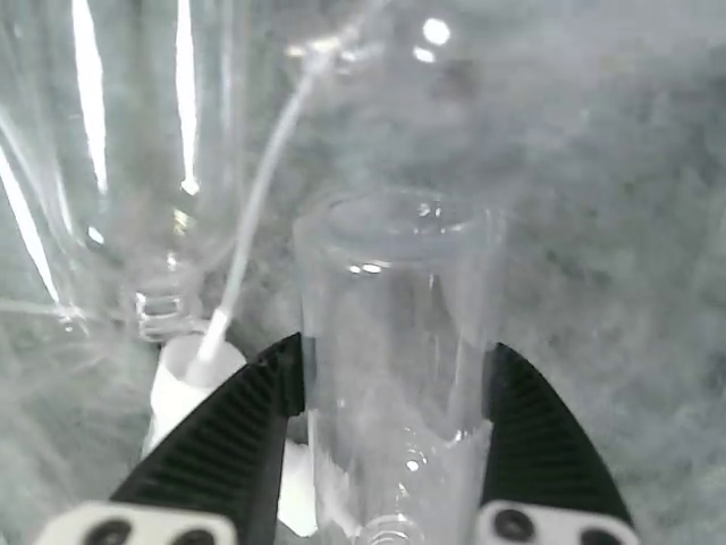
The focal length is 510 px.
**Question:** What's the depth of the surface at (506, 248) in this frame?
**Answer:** The depth is 143 mm.

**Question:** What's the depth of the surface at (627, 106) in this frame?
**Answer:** The depth is 130 mm.

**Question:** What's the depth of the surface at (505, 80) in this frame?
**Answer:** The depth is 127 mm.

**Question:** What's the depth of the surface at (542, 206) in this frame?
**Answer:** The depth is 139 mm.

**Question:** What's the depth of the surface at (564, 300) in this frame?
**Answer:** The depth is 150 mm.

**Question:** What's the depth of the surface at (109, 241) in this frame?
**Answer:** The depth is 140 mm.

